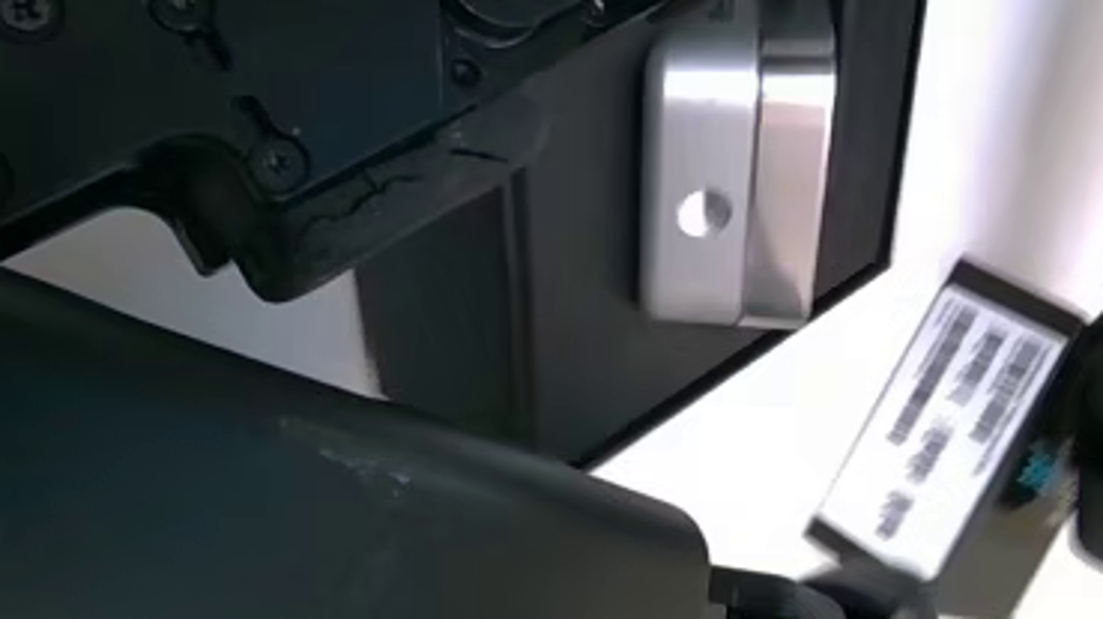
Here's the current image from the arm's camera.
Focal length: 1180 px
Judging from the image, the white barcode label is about 7.5 centimeters long.
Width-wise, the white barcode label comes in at 3.4 centimeters.
